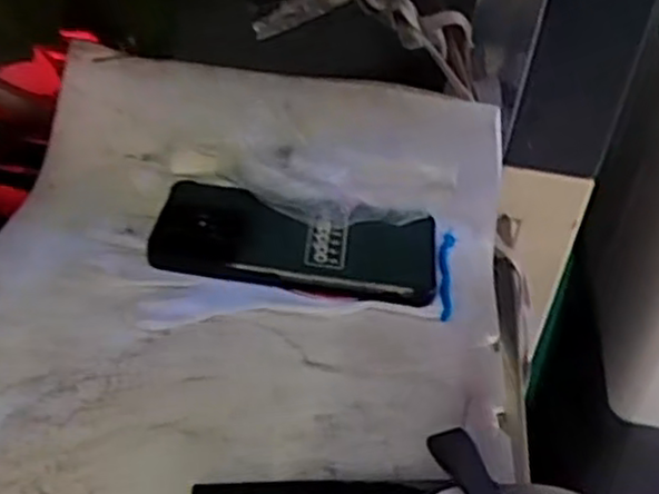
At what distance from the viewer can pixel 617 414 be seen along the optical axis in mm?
777

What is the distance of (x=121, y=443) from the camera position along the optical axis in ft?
1.20

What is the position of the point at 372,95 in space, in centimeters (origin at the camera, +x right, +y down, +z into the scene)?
(2.7, -9.8, 52.3)

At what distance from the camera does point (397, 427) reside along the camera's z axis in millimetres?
395

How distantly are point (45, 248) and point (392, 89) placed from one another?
235 millimetres

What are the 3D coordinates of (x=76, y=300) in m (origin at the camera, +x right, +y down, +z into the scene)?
(-0.138, 0.029, 0.436)

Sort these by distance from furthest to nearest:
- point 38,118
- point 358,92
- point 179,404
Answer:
point 38,118
point 358,92
point 179,404

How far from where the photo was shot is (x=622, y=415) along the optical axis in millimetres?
774

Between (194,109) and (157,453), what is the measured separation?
0.25 m

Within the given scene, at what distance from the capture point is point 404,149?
50.5cm

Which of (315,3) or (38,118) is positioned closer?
(315,3)

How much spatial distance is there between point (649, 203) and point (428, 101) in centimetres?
32.1

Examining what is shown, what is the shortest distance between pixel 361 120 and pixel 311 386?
187mm

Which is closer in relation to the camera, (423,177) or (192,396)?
(192,396)

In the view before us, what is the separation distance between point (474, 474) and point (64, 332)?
0.24 m

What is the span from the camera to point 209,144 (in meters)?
0.53

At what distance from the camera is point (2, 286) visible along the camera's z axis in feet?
1.41

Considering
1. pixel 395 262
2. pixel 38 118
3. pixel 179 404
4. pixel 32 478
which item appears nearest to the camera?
pixel 32 478

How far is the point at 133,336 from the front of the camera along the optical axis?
41.7cm

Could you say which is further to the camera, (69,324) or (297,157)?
(297,157)

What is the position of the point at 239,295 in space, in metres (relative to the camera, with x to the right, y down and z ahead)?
(-0.050, 0.027, 0.454)

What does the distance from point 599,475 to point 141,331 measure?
21.37 inches

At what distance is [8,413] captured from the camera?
36.7cm
